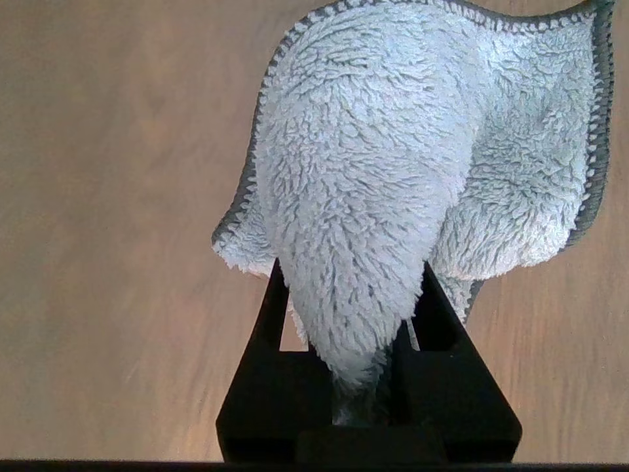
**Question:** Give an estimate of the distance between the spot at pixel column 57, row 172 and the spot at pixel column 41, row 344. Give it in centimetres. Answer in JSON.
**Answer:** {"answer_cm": 10}

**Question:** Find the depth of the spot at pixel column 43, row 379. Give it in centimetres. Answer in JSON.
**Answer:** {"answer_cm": 24}

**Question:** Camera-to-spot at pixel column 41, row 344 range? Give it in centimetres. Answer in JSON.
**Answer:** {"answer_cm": 24}

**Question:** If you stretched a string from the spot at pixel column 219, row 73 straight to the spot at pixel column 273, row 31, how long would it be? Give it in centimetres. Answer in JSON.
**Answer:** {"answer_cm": 3}

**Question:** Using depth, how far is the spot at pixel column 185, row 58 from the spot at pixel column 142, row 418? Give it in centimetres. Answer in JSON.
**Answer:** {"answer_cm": 20}

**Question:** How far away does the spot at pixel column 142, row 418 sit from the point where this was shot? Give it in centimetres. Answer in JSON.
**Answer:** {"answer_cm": 24}

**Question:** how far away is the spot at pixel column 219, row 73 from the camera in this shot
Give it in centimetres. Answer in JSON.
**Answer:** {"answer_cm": 22}

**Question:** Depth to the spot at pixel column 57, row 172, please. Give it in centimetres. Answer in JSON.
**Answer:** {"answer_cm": 22}

